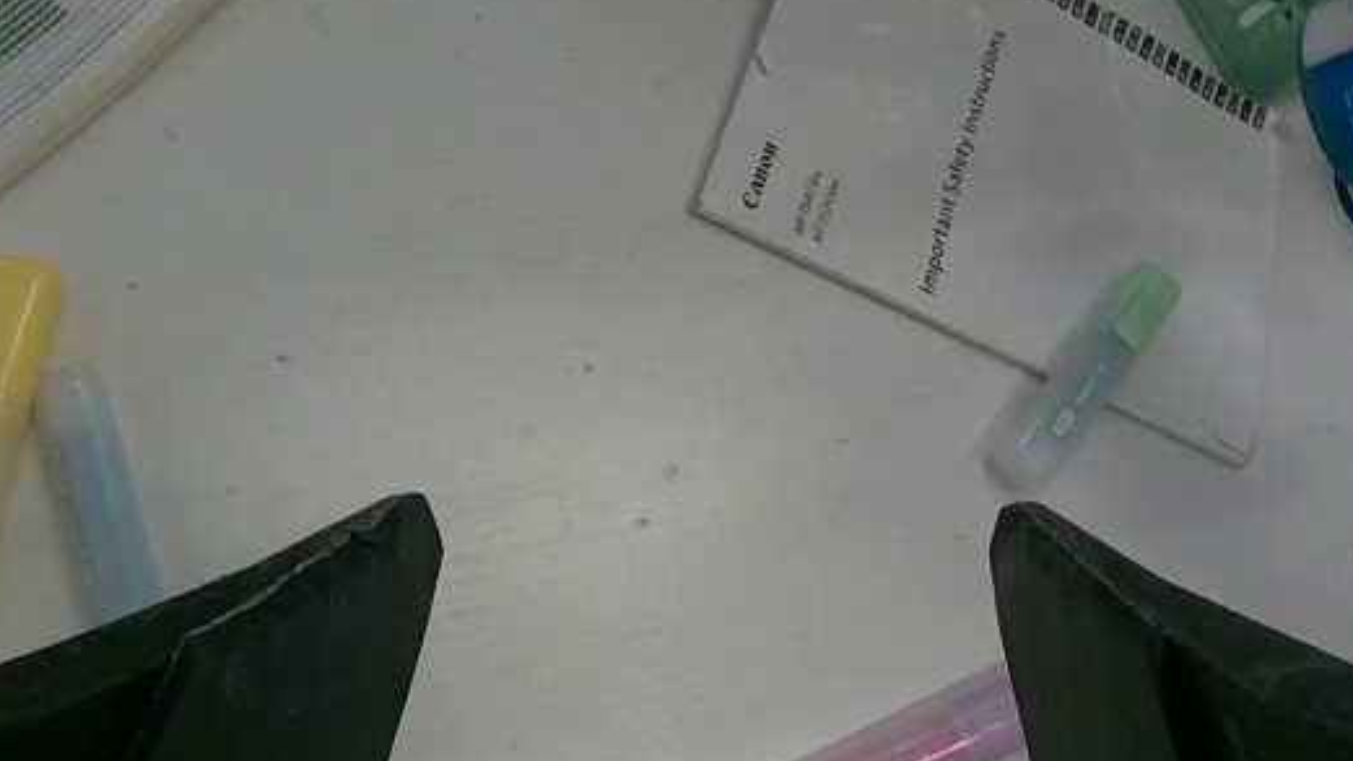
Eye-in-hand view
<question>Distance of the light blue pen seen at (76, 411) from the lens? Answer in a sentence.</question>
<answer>Seen from the camera, the light blue pen seen at (76, 411) lies at a depth of 0.280 metres.</answer>
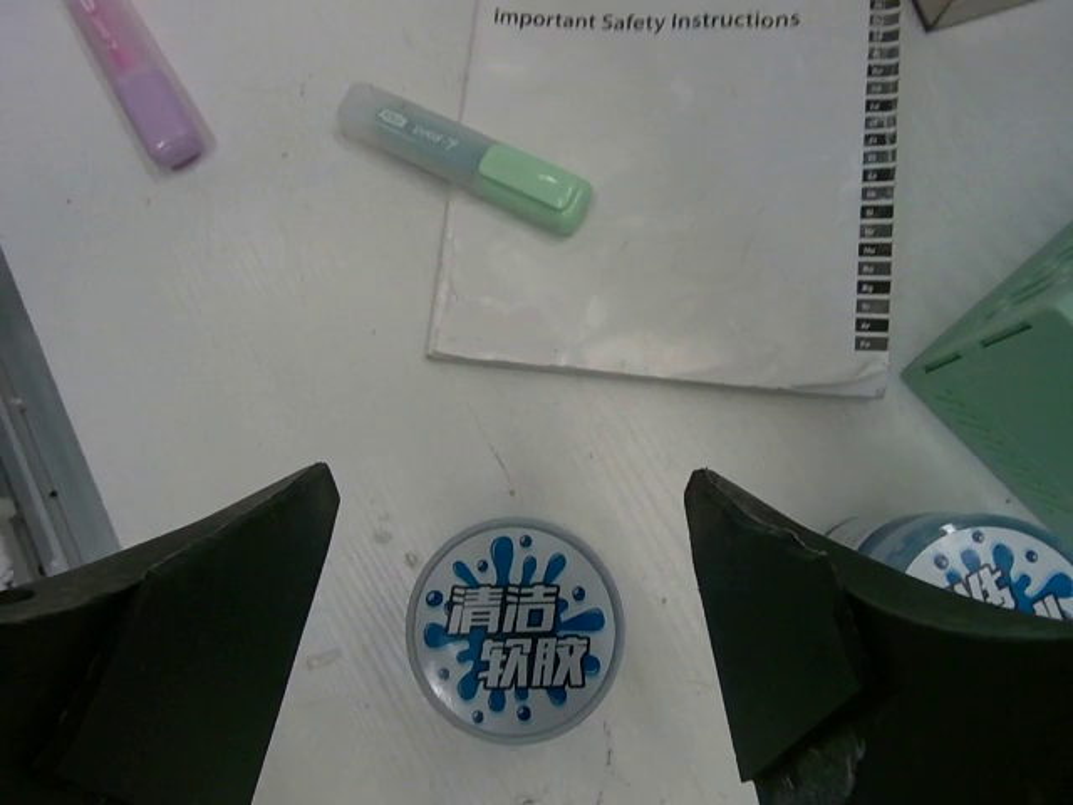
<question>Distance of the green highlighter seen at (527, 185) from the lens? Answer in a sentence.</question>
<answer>Seen from the camera, the green highlighter seen at (527, 185) lies at a depth of 0.262 metres.</answer>
